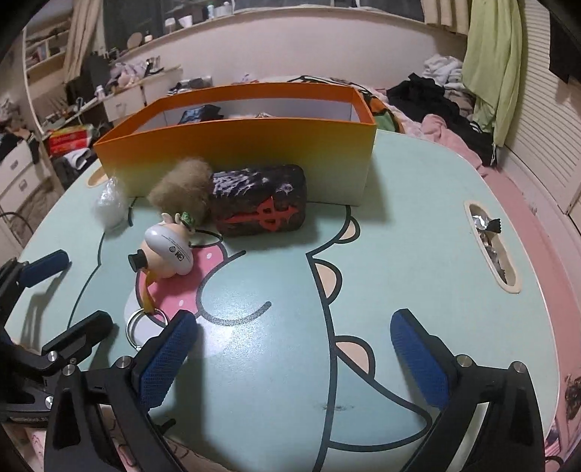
1. Looking at this photo, what's the depth of the spot at pixel column 156, row 80?
approximately 98.9 cm
2. How far from the camera would you say the spot at pixel column 107, row 162 is?
approximately 15.7 cm
3. Which object lies further away from the lens, the spot at pixel column 370, row 238 or the spot at pixel column 263, row 339?
the spot at pixel column 370, row 238
4. What is the depth value of the spot at pixel column 353, row 421?
approximately 7.5 cm
5. Range to the spot at pixel column 210, row 259?
approximately 14.0 cm
6. What's the distance from my viewpoint to the spot at pixel column 219, row 230?
approximately 14.3 cm
7. The spot at pixel column 353, row 421 to the spot at pixel column 219, row 230, how far?
approximately 13.2 cm
